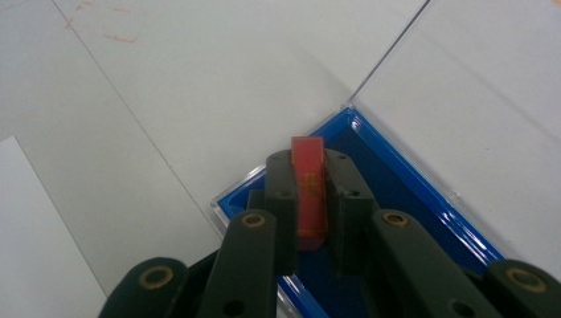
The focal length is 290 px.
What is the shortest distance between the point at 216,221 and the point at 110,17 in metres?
0.145

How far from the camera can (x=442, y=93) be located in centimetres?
17.8

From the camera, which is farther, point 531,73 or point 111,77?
point 531,73

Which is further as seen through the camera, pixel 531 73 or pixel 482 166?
pixel 531 73

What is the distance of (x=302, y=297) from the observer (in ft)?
0.368

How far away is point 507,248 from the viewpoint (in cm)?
14.4

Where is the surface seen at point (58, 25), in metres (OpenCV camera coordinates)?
(-0.132, -0.079, 0.171)

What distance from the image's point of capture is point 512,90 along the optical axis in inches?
7.21

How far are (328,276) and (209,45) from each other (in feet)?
0.477

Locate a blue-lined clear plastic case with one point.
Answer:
(397,179)

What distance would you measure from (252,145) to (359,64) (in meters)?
0.087

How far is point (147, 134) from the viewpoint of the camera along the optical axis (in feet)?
0.491

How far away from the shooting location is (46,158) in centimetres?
14.0

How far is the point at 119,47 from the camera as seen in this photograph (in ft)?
0.555

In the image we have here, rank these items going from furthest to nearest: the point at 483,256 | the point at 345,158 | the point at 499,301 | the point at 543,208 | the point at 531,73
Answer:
the point at 531,73, the point at 543,208, the point at 483,256, the point at 345,158, the point at 499,301

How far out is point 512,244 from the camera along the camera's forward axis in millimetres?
145

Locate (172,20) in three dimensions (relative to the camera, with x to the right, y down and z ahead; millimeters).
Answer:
(-68, -87, 181)

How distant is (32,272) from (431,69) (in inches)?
9.32
